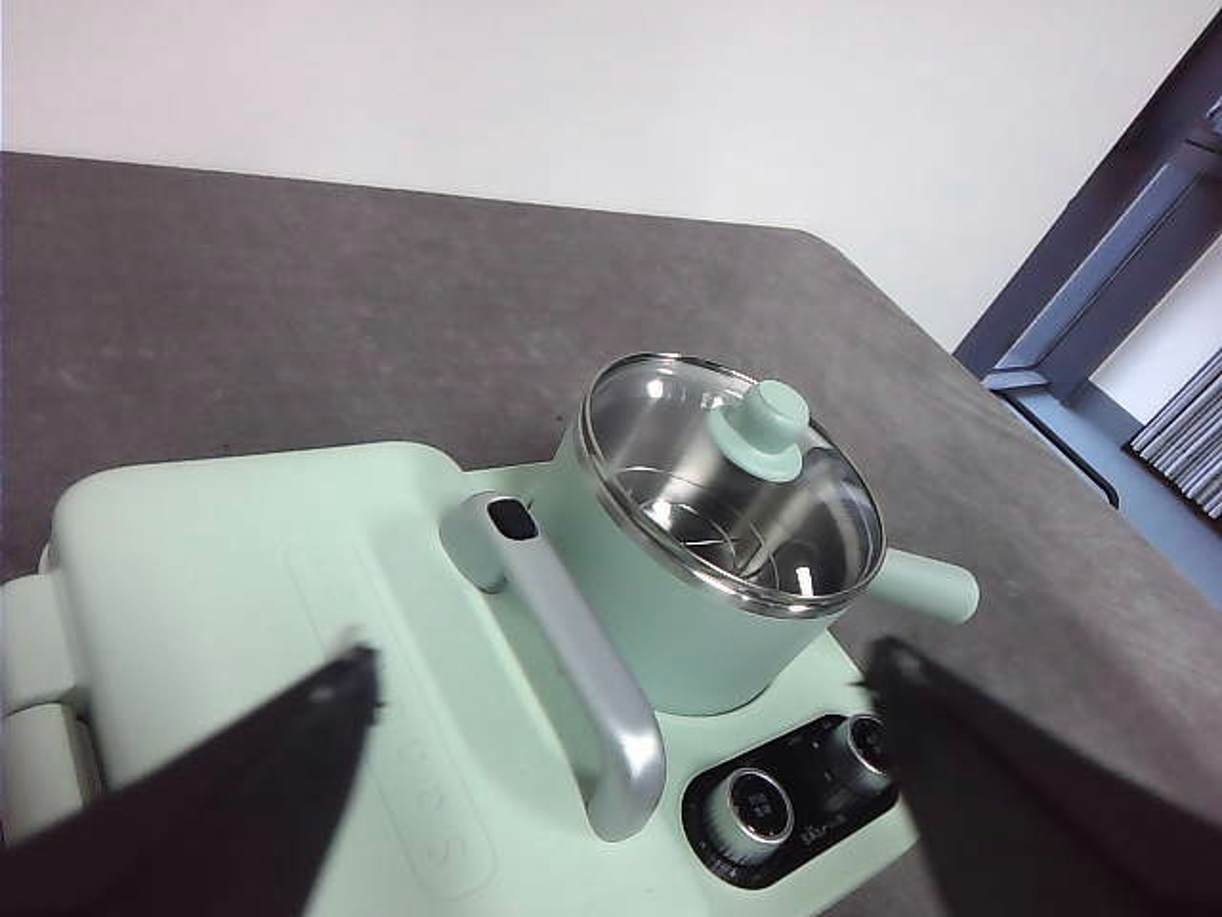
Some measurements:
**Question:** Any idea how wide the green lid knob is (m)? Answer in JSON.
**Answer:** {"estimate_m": 0.042}

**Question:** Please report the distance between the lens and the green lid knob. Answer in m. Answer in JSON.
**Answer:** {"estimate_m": 0.374}

